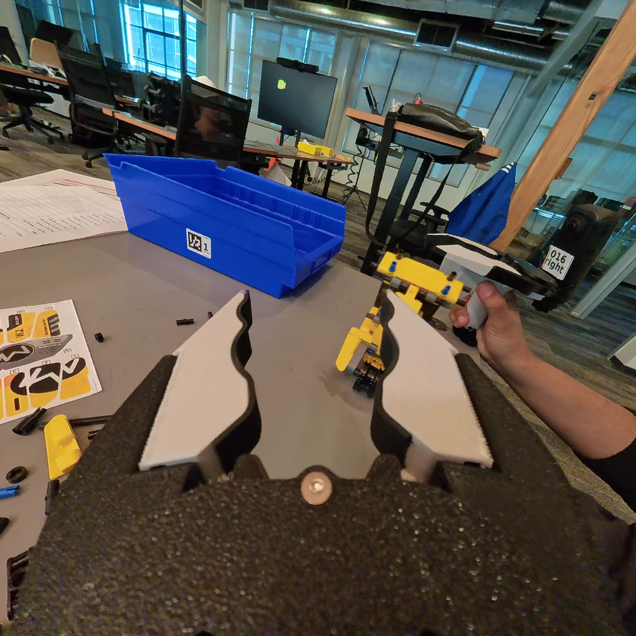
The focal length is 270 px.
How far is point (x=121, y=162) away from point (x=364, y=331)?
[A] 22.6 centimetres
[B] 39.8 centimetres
B
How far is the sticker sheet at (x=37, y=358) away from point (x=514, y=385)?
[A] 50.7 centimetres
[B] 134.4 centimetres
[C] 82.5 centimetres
A
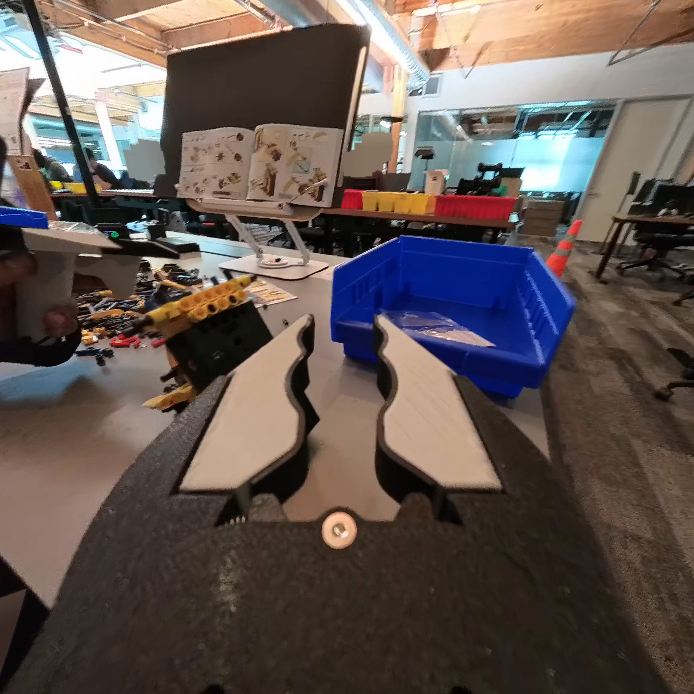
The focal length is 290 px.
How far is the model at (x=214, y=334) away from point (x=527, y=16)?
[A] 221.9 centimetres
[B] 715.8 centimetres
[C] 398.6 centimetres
B
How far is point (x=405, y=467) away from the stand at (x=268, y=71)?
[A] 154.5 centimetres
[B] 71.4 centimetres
B
